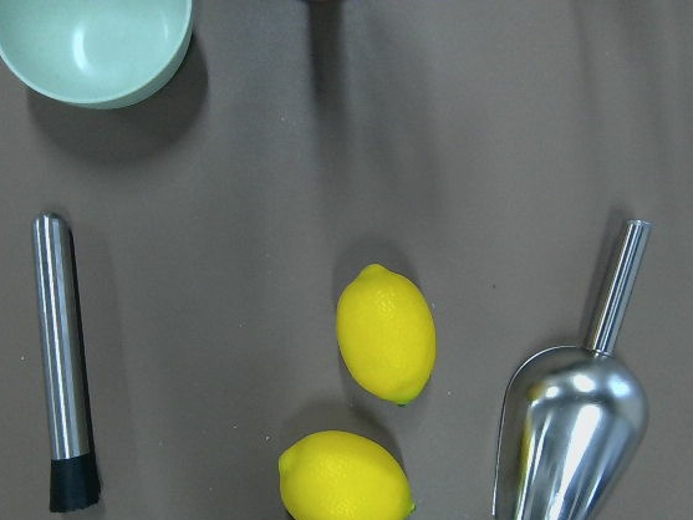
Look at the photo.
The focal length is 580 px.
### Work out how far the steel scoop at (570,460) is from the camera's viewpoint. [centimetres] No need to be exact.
38 cm.

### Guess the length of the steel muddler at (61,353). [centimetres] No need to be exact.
20 cm.

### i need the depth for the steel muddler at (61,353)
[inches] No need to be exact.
16 in.

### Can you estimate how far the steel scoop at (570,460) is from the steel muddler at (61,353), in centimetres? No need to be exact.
35 cm.

